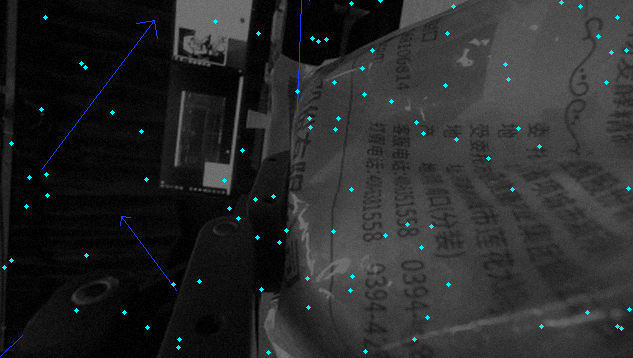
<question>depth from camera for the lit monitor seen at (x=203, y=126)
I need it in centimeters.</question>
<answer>166</answer>
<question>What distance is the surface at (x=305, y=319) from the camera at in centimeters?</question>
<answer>7</answer>
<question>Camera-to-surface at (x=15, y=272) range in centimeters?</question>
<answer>187</answer>
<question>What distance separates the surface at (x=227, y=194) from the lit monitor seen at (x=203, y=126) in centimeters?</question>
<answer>38</answer>
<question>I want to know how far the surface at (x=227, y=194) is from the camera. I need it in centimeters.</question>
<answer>173</answer>
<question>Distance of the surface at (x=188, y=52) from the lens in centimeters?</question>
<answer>161</answer>
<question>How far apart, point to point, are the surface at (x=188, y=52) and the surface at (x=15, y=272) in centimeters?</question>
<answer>163</answer>
